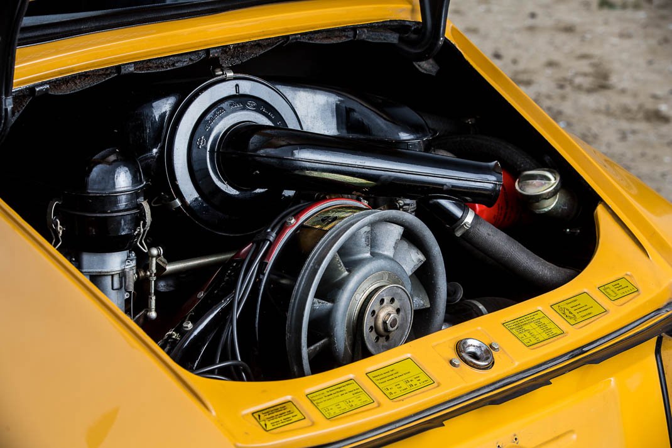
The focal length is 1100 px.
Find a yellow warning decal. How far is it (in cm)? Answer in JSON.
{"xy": [340, 398], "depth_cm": 143.2}
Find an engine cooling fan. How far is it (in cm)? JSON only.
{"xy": [355, 284], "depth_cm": 159.6}
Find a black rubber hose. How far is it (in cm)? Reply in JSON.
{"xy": [500, 245], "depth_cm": 186.0}
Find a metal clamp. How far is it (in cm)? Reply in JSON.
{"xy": [54, 224], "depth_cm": 158.3}
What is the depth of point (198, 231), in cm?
178.0
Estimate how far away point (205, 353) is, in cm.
164.9
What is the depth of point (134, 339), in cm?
139.6
